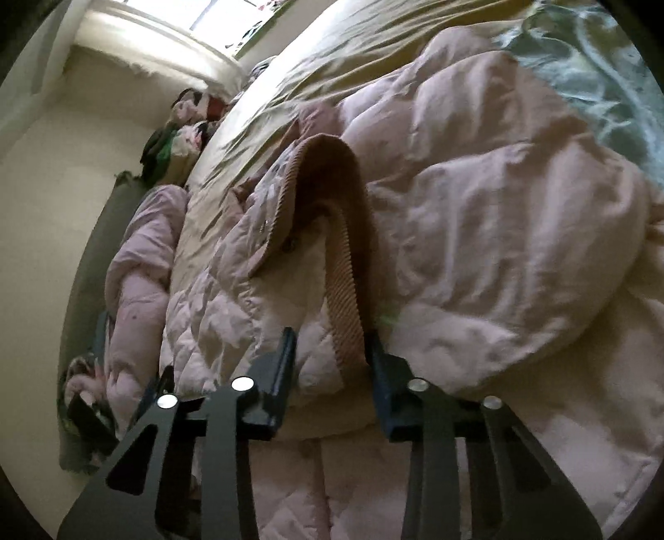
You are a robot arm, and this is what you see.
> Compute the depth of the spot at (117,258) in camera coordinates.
28.9in
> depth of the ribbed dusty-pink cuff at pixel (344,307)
4.1in
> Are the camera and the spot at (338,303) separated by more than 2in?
Yep
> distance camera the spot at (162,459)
1.5in
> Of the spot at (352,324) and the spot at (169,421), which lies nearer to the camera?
The spot at (169,421)
